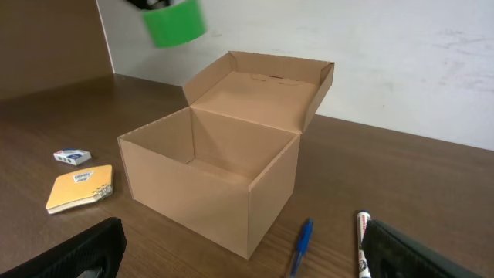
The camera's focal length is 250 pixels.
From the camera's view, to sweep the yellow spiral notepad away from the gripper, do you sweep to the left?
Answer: yes
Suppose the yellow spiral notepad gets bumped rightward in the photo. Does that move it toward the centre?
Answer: yes
